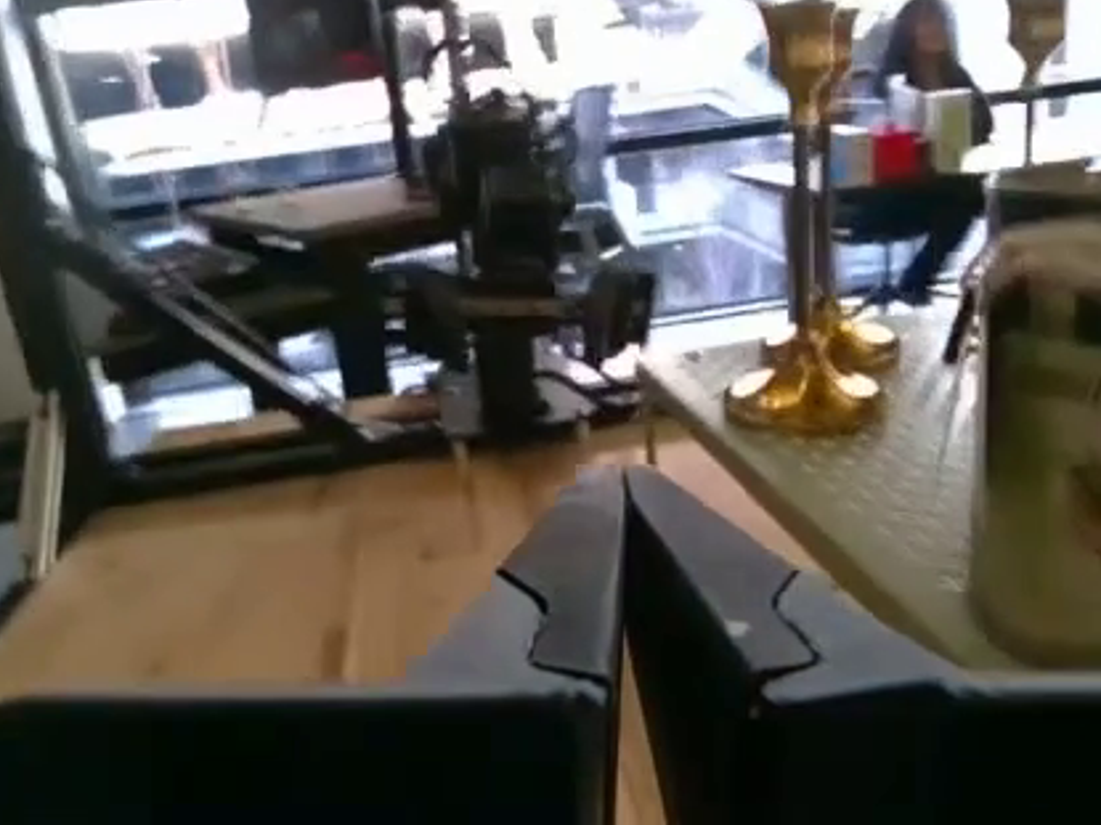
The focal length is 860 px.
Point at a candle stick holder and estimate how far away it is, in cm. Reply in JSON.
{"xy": [807, 396], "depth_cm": 36.6}
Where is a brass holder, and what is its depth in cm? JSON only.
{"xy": [1038, 1], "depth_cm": 37.5}
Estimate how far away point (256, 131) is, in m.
3.170
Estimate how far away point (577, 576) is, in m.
0.073
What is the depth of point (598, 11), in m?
3.145
